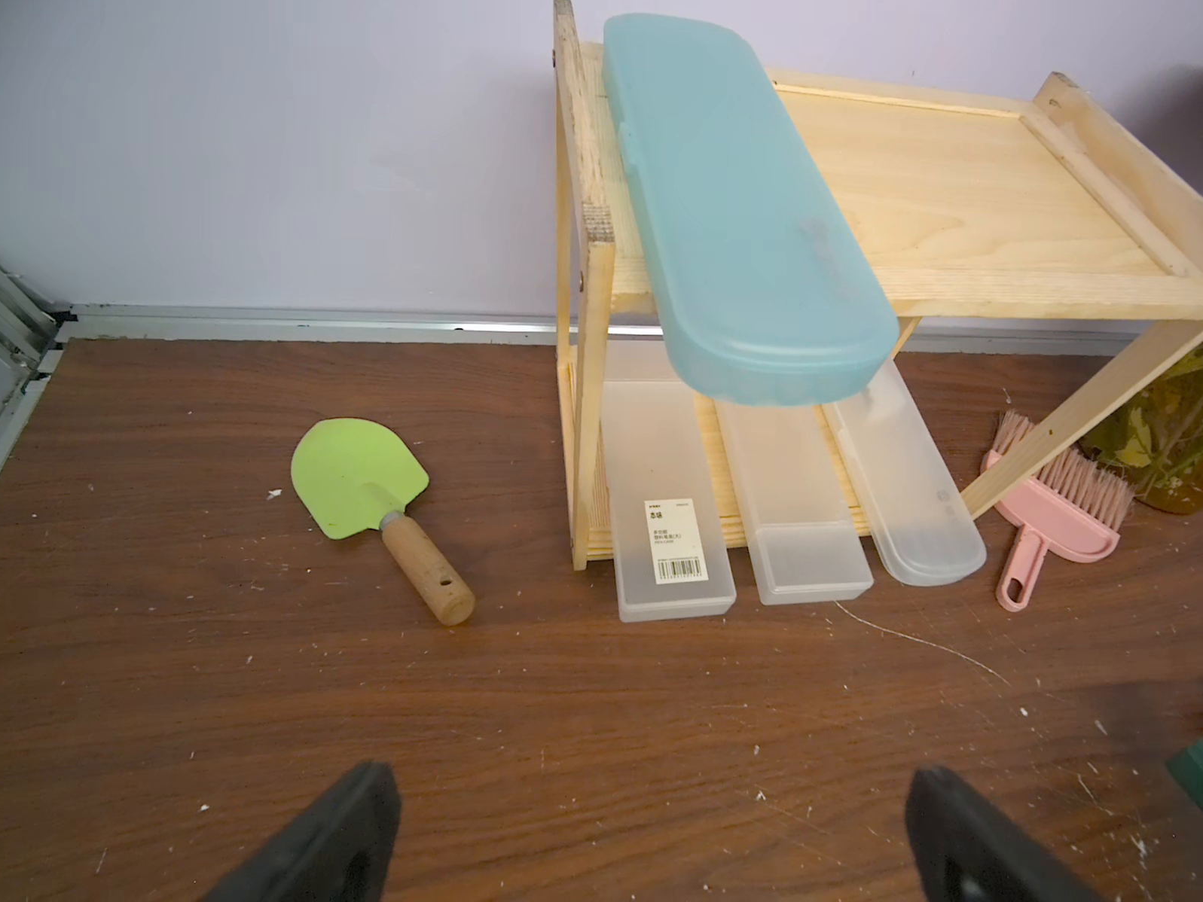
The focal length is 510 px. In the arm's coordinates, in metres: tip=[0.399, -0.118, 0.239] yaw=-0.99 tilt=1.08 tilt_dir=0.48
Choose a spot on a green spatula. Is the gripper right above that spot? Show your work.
Green spatula: pixel (361, 476)
Going straight down, the gripper lands at: (582, 825)
Gap right in the image ≈ -0.169 m
Gap up in the image ≈ 0.190 m
Image right, in the arm's axes = (cos(yaw), sin(yaw)) = (cos(-0.99), sin(-0.99)) = (0.549, -0.836)
Image up, in the arm's axes = (-sin(yaw), cos(yaw)) = (0.836, 0.549)
Move = gap right · image right + gap up · image up = -0.169 · (0.549, -0.836) + 0.190 · (0.836, 0.549) = (0.066, 0.246) m
New position = tip + move = (0.399, -0.118) + (0.066, 0.246) = (0.465, 0.128) m
Length of the move = √(0.066² + 0.246²) = 0.255 m
Lined up (within 0.02 m)? 0.255 ≥ 0.02, so no
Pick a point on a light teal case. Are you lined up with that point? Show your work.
Light teal case: pixel (783, 329)
Going straight down, the gripper lands at: (582, 825)
Gap right in the image ≈ 0.036 m
Gap up in the image ≈ 0.106 m
Image right, in the arm's axes = (cos(yaw), sin(yaw)) = (cos(-0.99), sin(-0.99)) = (0.549, -0.836)
Image up, in the arm's axes = (-sin(yaw), cos(yaw)) = (0.836, 0.549)
Move = gap right · image right + gap up · image up = 0.036 · (0.549, -0.836) + 0.106 · (0.836, 0.549) = (0.108, 0.028) m
New position = tip + move = (0.399, -0.118) + (0.108, 0.028) = (0.507, -0.090) m
Length of the move = √(0.108² + 0.028²) = 0.112 m
Lined up (within 0.02 m)? 0.112 ≥ 0.02, so no
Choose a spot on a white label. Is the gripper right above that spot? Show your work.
White label: pixel (672, 523)
Going straight down, the gripper lands at: (582, 825)
Gap right in the image ≈ 0.042 m
Gap up in the image ≈ 0.150 m
Image right, in the arm's axes = (cos(yaw), sin(yaw)) = (cos(-0.99), sin(-0.99)) = (0.549, -0.836)
Image up, in the arm's axes = (-sin(yaw), cos(yaw)) = (0.836, 0.549)
Move = gap right · image right + gap up · image up = 0.042 · (0.549, -0.836) + 0.150 · (0.836, 0.549) = (0.148, 0.047) m
New position = tip + move = (0.399, -0.118) + (0.148, 0.047) = (0.547, -0.071) m
Length of the move = √(0.148² + 0.047²) = 0.155 m
Lined up (within 0.02 m)? 0.155 ≥ 0.02, so no
